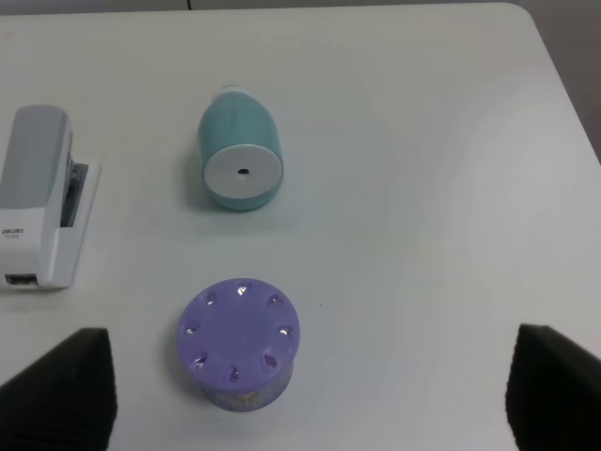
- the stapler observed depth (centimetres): 41
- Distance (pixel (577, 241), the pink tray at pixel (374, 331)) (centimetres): Pink tray not found
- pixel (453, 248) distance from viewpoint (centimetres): 46
